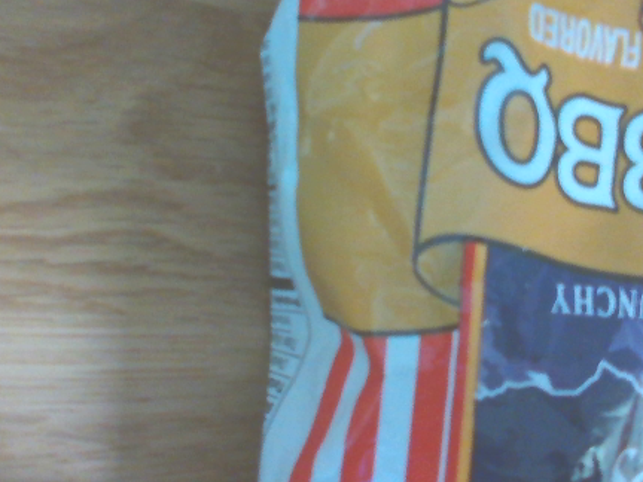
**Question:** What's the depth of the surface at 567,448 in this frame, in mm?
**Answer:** 119 mm.

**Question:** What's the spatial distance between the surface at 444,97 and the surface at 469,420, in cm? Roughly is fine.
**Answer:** 4 cm.

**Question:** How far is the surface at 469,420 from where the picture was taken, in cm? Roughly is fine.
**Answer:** 12 cm.

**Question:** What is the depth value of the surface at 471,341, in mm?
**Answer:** 115 mm.

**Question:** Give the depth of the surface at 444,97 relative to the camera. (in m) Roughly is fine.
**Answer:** 0.12 m.

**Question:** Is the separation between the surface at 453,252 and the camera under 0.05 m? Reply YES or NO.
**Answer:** NO.

